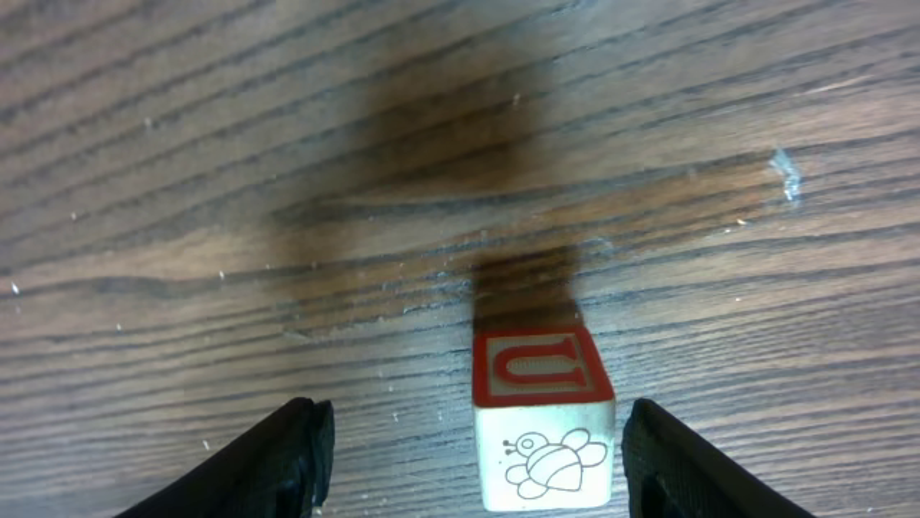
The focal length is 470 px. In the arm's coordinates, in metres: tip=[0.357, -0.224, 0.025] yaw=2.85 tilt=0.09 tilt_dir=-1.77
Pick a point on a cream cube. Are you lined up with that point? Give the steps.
Cream cube: pixel (541, 383)
Going straight down, the gripper lands at: (458, 386)
Error right in the picture ≈ 0.018 m
Error up in the picture ≈ 0.005 m
Picture right, in the arm's axes = (cos(yaw), sin(yaw)) = (cos(2.85), sin(2.85)) = (-0.958, 0.287)
Picture up, in the arm's axes = (-sin(yaw), cos(yaw)) = (-0.287, -0.958)
Move = error right · picture right + error up · picture up = 0.018 · (-0.958, 0.287) + 0.005 · (-0.287, -0.958) = (-0.019, 0.000) m
Target = tip + move = (0.357, -0.224) + (-0.019, 0.000) = (0.338, -0.224) m
Length of the move = √((-0.019)² + 0.000²) = 0.019 m
Lined up (within 0.02 m)? 0.019 < 0.02, so yes
